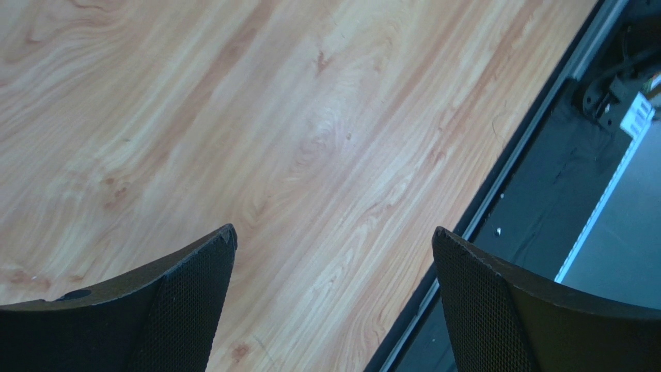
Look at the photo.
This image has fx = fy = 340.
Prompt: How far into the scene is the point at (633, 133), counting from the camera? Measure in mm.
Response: 394 mm.

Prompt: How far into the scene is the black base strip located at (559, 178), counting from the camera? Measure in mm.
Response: 372 mm.

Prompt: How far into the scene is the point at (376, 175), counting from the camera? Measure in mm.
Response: 316 mm.

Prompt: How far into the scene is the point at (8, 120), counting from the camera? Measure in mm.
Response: 236 mm.

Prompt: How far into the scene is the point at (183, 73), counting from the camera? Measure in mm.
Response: 264 mm.

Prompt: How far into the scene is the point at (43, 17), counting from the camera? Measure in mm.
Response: 237 mm.

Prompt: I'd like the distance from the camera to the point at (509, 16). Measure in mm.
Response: 344 mm.

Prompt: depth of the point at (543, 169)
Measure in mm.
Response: 367 mm.

